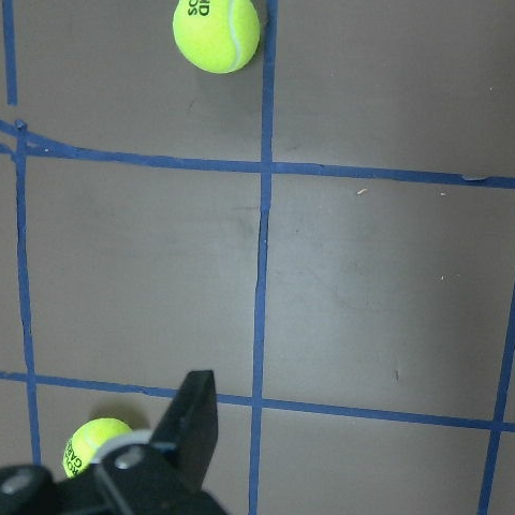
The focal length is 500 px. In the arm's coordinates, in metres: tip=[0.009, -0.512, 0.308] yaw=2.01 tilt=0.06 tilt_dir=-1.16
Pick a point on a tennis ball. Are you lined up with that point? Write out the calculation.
Tennis ball: pixel (216, 31)
Spot straight below the gripper: (372, 230)
Error right in the image ≈ -0.115 m
Error up in the image ≈ 0.158 m
Image right, in the arm's axes = (cos(yaw), sin(yaw)) = (cos(2.01), sin(2.01)) = (-0.425, 0.905)
Image up, in the arm's axes = (-sin(yaw), cos(yaw)) = (-0.905, -0.425)
Move = error right · image right + error up · image up = -0.115 · (-0.425, 0.905) + 0.158 · (-0.905, -0.425) = (-0.094, -0.171) m
New position = tip + move = (0.009, -0.512) + (-0.094, -0.171) = (-0.085, -0.683) m
Length of the move = √((-0.094)² + (-0.171)²) = 0.195 m
Lined up (within 0.02 m)? 0.195 ≥ 0.02, so no
